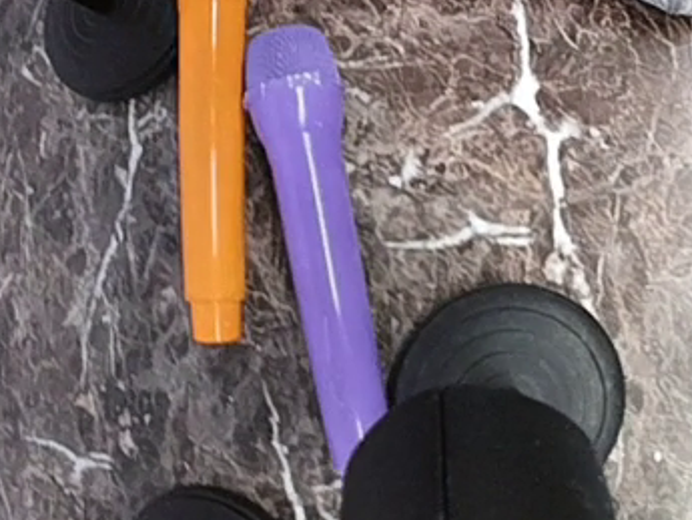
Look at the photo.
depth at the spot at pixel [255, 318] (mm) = 357
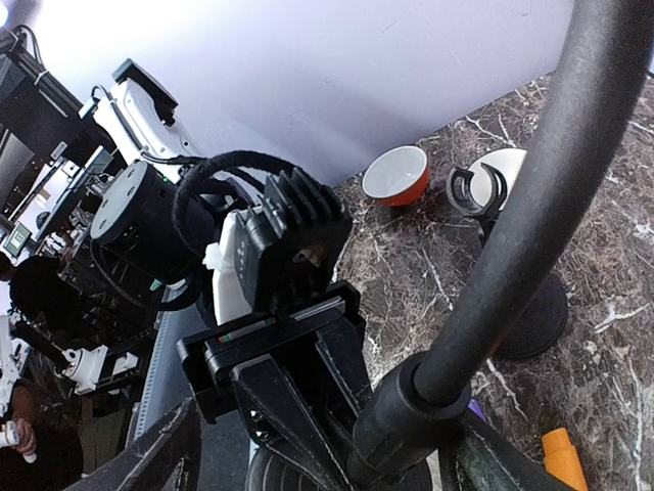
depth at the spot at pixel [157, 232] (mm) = 179
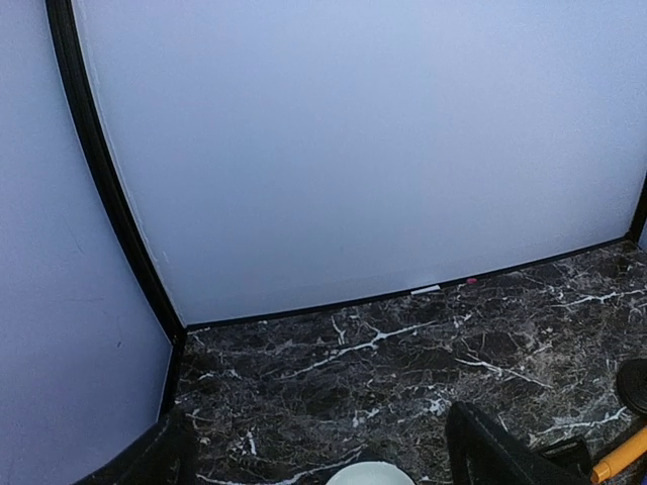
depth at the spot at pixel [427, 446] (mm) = 389
